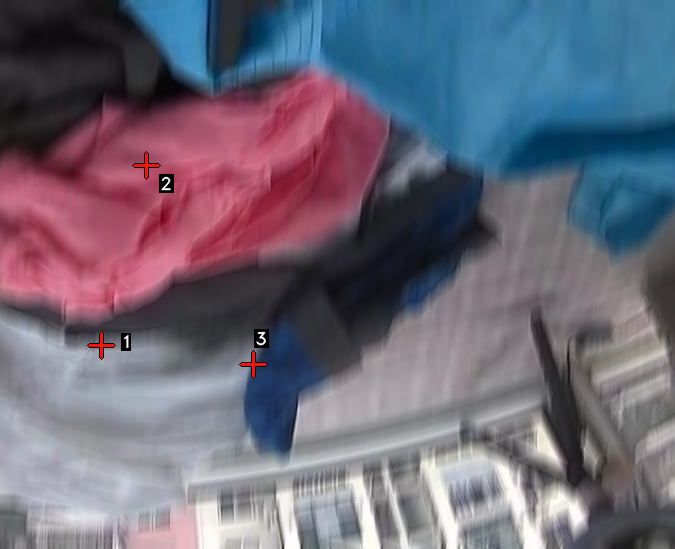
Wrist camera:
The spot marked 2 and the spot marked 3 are 7.5 inches apart.
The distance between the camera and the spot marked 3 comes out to 13.9 inches.
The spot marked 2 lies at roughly 7.5 inches from the camera.
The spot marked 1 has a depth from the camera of 12.4 inches.
